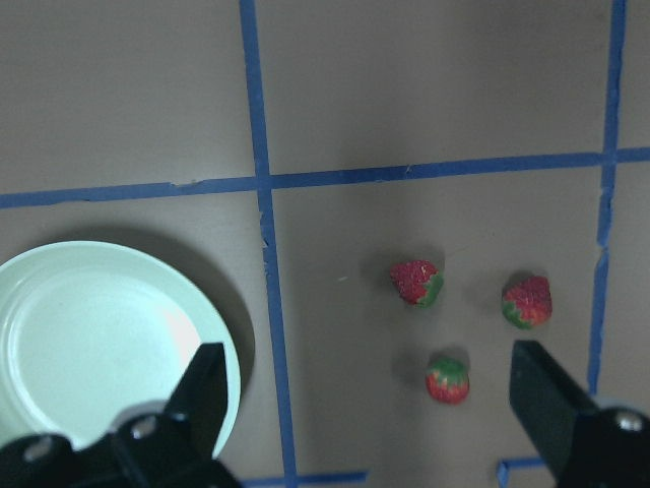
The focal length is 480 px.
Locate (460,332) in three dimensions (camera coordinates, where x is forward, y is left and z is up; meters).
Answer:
(0.354, -0.095, -0.068)

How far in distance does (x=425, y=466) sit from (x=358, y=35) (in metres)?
0.326

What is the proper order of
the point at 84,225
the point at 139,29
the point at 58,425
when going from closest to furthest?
the point at 139,29 → the point at 84,225 → the point at 58,425

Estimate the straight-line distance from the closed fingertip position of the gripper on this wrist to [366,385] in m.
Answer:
0.216

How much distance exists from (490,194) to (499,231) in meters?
0.027

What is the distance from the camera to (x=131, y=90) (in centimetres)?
30.7

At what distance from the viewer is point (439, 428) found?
14.69 inches

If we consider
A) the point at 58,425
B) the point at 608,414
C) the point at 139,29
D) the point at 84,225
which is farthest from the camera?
the point at 58,425

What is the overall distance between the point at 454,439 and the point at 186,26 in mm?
356

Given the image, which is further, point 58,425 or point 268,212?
point 58,425

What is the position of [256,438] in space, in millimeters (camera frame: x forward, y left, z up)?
(370, 60, -153)

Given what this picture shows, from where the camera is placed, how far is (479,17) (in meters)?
0.301

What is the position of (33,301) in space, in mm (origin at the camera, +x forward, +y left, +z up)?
(331, 210, -41)

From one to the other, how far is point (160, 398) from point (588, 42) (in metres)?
0.386

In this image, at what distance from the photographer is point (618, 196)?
33.2cm

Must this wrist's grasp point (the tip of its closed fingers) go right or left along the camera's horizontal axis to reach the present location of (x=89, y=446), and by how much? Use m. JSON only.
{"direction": "left", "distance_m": 0.065}

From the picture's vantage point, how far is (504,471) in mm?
381

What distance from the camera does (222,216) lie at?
1.075 ft

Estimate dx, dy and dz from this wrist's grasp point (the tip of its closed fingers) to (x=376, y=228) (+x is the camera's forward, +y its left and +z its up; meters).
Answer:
(0.174, -0.019, 0.048)

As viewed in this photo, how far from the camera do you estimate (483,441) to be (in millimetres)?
377

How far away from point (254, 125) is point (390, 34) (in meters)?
0.105

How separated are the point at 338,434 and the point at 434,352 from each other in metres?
0.100

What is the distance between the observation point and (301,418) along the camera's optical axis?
0.367 m

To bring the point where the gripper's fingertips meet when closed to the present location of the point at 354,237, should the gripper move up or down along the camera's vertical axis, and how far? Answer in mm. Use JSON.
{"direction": "up", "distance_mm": 42}

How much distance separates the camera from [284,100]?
310 mm

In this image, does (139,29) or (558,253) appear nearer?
(139,29)
